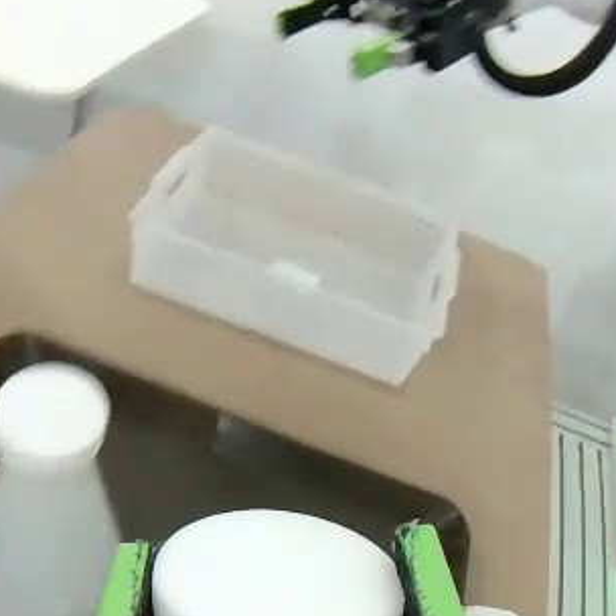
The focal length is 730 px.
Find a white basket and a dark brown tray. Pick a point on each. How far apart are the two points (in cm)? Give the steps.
White basket: at (256, 223), depth ≈ 78.2 cm
Dark brown tray: at (179, 460), depth ≈ 53.3 cm
Gap across the image ≈ 23.2 cm
Depth gap = 78.2 − 53.3 = 24.9 cm
Distance = √(gap across the image² + depth gap²) = √(23.2² + 24.9²) = 34.0 cm
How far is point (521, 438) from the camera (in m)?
0.638
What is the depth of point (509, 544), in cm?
54.9
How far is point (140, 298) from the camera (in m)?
0.650
